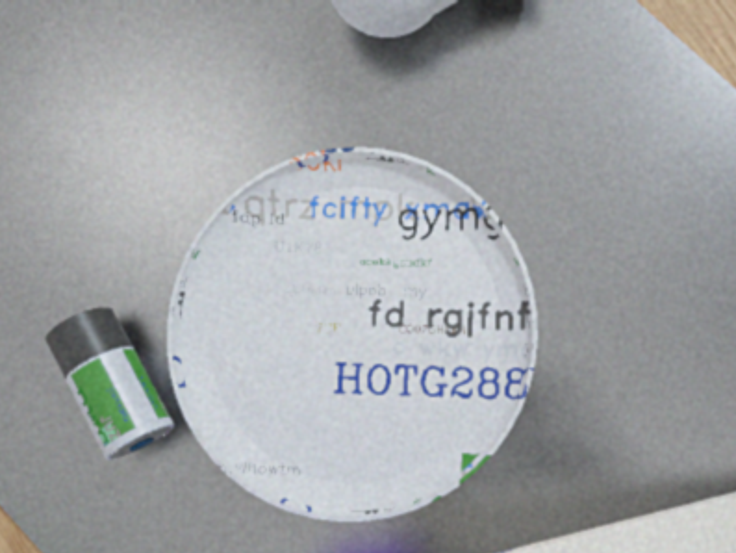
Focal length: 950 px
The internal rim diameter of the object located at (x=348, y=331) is 13.2 cm.
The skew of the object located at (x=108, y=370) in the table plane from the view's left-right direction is 61 deg.
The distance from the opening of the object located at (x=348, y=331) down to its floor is 0.9 cm.
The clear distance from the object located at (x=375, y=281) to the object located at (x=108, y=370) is 0.5 cm.
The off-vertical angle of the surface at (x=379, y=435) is 90 deg.
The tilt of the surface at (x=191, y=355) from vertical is 59 deg.
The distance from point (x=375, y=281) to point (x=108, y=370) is 10.0 cm.
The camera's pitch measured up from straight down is 13 deg.
